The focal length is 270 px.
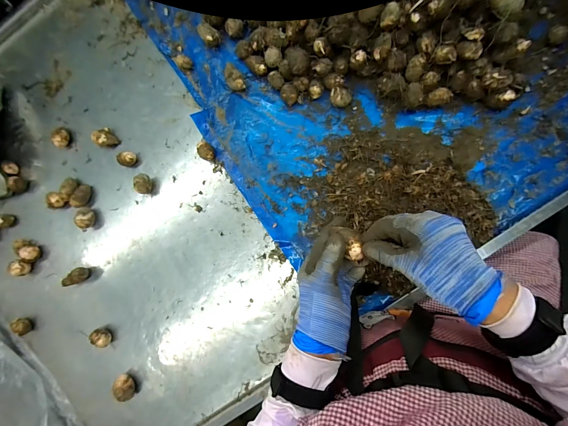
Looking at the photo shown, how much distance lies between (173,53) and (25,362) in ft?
2.44

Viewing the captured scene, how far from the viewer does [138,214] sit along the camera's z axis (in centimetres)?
61.0

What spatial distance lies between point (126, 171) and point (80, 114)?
0.19 metres

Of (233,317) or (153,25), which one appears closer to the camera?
(233,317)

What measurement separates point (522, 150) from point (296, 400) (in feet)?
1.85

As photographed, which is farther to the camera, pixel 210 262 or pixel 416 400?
pixel 210 262

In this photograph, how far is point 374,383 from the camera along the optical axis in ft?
1.08

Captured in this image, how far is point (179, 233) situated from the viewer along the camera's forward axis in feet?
1.95

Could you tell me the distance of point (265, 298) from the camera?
553 millimetres

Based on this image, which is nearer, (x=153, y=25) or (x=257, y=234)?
(x=257, y=234)

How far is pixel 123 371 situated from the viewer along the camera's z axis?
58.3 cm

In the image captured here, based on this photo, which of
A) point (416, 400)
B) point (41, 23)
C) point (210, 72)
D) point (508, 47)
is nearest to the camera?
point (416, 400)

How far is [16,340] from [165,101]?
0.62m

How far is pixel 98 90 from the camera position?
653mm

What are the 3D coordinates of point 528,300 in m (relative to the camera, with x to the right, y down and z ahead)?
(0.232, 0.083, 0.259)

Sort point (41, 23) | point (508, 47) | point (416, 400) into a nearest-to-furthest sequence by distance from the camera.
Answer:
point (416, 400)
point (508, 47)
point (41, 23)

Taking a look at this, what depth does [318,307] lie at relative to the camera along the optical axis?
12.68 inches

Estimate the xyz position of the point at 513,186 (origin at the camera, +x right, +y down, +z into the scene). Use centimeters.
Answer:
(41.6, -4.8, 49.7)

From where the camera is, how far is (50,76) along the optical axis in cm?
66.8

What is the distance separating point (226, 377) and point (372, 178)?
0.49 m

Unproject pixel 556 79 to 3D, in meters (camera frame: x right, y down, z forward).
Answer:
(0.497, -0.244, 0.498)

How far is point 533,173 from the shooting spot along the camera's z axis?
49.1cm

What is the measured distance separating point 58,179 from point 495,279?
84.7 centimetres
